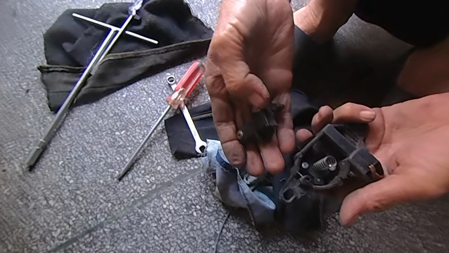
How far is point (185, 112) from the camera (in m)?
0.41
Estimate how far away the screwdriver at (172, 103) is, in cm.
39.2
